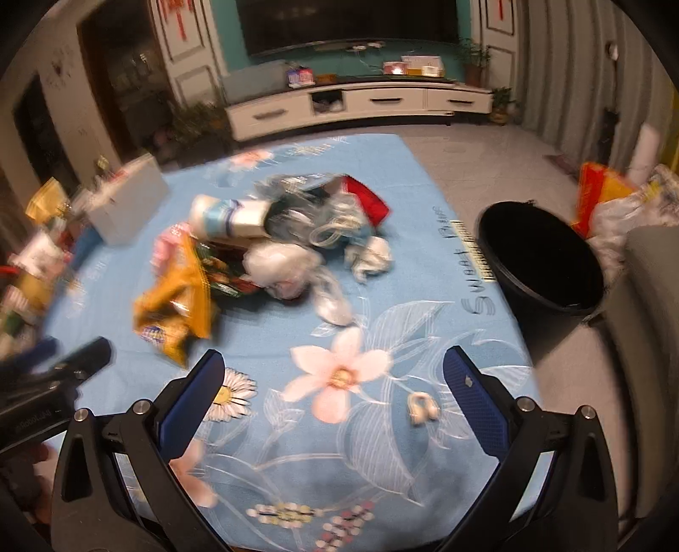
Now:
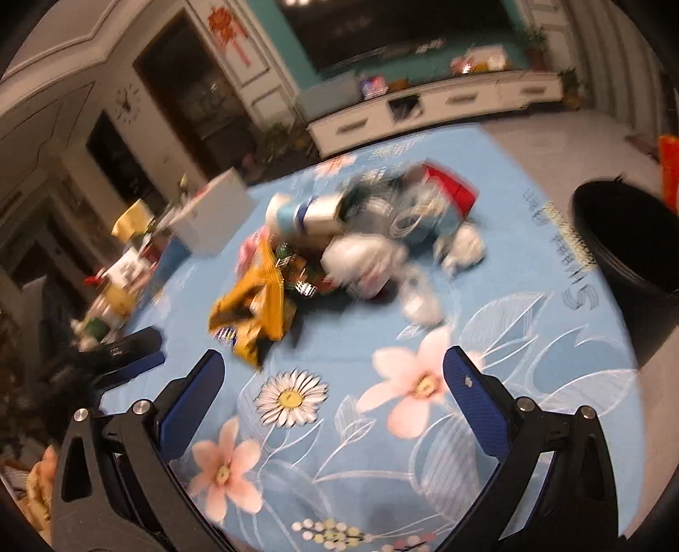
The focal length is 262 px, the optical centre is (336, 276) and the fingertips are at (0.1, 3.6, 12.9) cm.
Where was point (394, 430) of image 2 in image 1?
[319, 417]
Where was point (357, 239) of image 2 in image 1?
[279, 246]
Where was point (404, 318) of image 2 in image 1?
[318, 318]
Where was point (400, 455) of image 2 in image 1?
[328, 438]
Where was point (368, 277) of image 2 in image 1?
[287, 281]
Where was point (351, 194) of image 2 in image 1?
[276, 202]
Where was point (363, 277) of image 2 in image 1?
[282, 281]
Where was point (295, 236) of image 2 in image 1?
[219, 238]
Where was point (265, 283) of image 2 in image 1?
[191, 283]
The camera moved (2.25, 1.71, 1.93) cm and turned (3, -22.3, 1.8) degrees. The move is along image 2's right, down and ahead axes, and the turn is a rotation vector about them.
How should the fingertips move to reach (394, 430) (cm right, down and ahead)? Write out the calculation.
Match in image 1: (319, 417)
Lens distortion: too large to triangulate
Depth by eye: about 16.3 cm
Right of the camera: about 4.2 cm
Down from the camera: about 11.2 cm
From the fingertips = (right, down, depth) - fingertips = (4.2, 11.2, 16.3) - (0.1, 3.6, 12.9) = (4.1, 7.6, 3.4) cm
Between the fingers? no
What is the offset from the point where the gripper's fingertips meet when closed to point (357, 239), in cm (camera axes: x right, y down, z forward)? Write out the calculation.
Match in image 1: (279, 246)
Lens distortion: too large to triangulate
Depth by eye: about 21.2 cm
Right of the camera = (x - centre x) * depth / focal length = (357 - 336) * 21.2 / 262 = 1.7 cm
Down from the camera = (y - centre y) * depth / focal length = (239 - 276) * 21.2 / 262 = -3.0 cm
From the fingertips = (right, down, depth) - fingertips = (1.7, -3.0, 21.2) - (0.1, 3.6, 12.9) = (1.6, -6.6, 8.3) cm
Between the fingers? no
